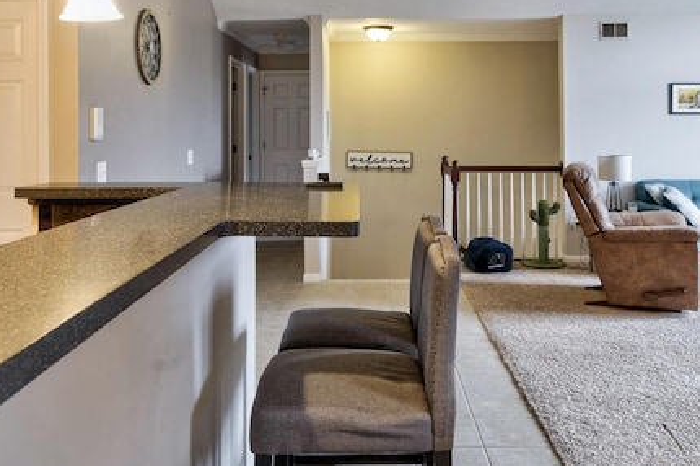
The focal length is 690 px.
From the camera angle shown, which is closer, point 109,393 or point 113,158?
point 109,393

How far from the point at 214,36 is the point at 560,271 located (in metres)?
3.89

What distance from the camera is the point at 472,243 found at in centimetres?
644

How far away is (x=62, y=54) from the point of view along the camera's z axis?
3.20m

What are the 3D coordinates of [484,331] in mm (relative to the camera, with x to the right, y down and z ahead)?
(848, 621, 4460)

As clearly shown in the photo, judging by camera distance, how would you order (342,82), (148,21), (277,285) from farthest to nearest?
(342,82)
(277,285)
(148,21)

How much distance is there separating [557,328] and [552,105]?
4097 millimetres

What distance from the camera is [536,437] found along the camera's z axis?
116 inches

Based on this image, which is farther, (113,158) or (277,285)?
(277,285)

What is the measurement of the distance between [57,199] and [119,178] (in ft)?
4.26

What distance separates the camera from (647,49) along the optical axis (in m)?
6.69

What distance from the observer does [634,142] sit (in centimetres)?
675

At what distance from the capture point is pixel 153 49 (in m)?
4.47

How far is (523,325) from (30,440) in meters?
4.04

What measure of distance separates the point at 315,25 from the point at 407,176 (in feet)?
7.33

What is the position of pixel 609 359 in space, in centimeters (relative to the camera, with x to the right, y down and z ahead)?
(142, 69, 389)

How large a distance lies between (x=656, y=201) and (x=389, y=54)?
3287 mm

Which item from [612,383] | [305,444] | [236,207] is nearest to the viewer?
[305,444]

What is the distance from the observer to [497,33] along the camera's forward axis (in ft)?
25.1

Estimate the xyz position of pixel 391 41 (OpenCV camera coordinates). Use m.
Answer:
(0.47, -2.17, 7.81)

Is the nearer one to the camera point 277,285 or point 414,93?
point 277,285

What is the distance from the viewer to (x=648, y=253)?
4820 mm

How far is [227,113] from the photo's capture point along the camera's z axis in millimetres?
7288
